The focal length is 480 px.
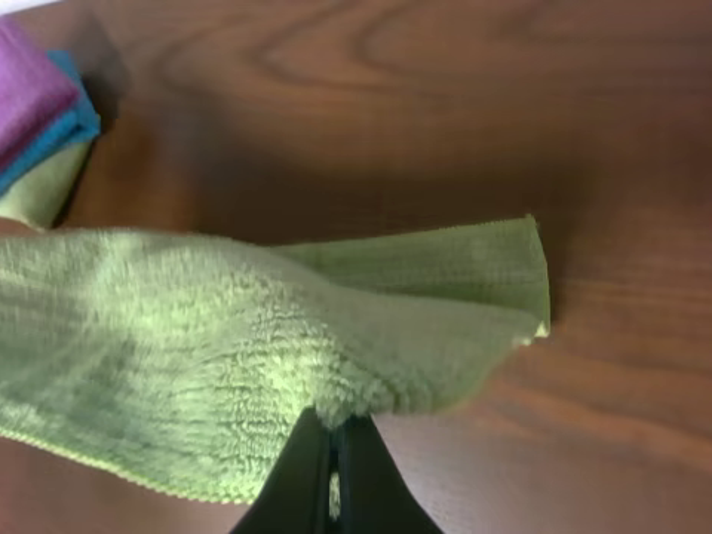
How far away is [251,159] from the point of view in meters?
0.366

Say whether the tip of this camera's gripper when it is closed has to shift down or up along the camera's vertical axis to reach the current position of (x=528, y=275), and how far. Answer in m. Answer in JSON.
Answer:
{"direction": "up", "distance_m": 0.030}

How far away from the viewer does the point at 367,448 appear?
0.240 ft

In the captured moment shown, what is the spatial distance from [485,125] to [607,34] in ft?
0.266

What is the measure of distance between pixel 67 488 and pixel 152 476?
28.2 centimetres

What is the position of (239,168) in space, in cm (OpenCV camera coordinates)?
(-9.1, -7.7, 36.9)

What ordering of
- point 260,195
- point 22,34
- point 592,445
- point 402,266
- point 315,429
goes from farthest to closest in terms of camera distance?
point 22,34
point 260,195
point 402,266
point 592,445
point 315,429

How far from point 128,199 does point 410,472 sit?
0.321m

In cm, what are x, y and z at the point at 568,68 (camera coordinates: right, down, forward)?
(12.4, -11.6, 28.7)

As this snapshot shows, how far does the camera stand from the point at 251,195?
1.179ft

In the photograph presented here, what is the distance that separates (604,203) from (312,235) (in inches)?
6.98

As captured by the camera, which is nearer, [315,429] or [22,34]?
[315,429]

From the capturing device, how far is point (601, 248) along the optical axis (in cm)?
26.4

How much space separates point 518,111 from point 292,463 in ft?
0.909

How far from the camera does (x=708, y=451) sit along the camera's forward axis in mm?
231

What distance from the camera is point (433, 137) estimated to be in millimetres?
311

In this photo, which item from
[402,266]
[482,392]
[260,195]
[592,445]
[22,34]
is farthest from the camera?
[22,34]

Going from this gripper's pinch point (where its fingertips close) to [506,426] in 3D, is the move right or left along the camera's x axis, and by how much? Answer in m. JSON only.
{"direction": "right", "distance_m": 0.087}

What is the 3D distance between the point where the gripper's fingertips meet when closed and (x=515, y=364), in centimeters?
19.9

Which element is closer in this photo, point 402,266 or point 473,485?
point 473,485

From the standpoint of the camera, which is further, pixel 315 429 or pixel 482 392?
pixel 482 392

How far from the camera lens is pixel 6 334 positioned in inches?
7.94

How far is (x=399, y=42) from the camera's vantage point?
0.334 m

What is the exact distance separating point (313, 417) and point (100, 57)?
1.686 feet

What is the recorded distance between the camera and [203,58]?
1.334ft

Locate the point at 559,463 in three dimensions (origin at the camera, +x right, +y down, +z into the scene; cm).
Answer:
(10.4, 10.1, 25.3)

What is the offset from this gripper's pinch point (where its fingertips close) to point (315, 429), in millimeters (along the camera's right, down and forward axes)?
(-1, -7, -14)
